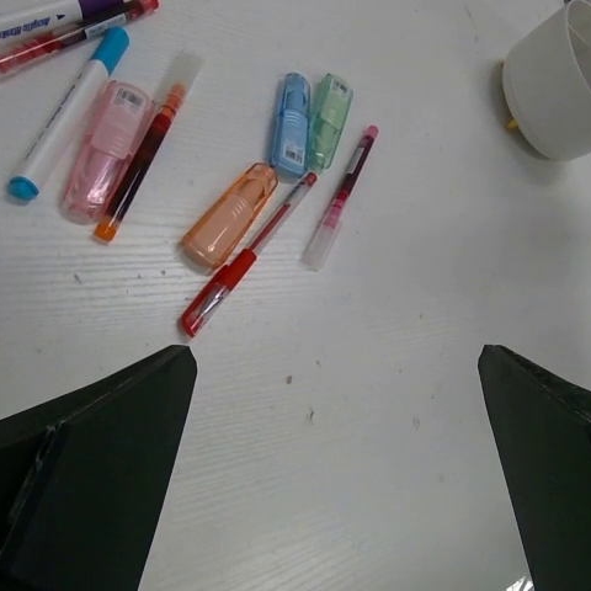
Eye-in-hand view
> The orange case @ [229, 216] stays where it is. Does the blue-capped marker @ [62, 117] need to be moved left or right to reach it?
right
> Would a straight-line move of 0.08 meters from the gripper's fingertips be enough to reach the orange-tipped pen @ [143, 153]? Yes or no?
no
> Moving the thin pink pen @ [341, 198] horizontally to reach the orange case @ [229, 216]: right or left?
left
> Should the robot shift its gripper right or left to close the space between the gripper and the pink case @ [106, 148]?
left
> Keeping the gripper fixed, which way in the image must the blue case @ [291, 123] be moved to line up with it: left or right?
right
